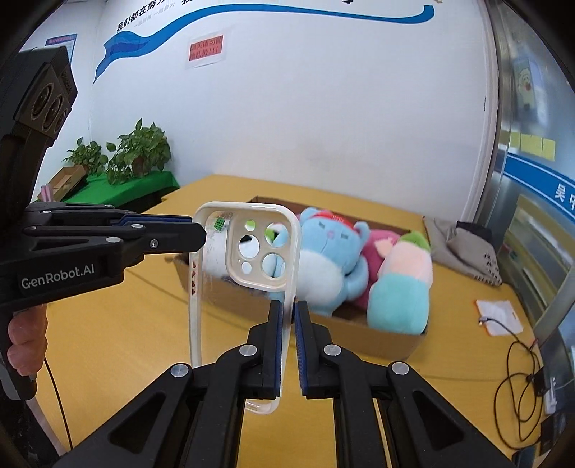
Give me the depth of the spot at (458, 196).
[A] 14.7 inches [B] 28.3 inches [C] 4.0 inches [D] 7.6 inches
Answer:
B
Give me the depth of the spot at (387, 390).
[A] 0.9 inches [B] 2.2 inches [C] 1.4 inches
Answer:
B
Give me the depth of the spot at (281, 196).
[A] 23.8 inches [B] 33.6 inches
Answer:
B
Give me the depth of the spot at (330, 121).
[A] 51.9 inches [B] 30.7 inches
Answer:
B
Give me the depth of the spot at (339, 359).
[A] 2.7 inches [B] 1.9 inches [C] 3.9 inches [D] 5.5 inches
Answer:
A
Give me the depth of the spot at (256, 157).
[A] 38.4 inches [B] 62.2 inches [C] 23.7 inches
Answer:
A
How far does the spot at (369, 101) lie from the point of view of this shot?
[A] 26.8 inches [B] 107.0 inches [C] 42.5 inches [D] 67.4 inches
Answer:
A
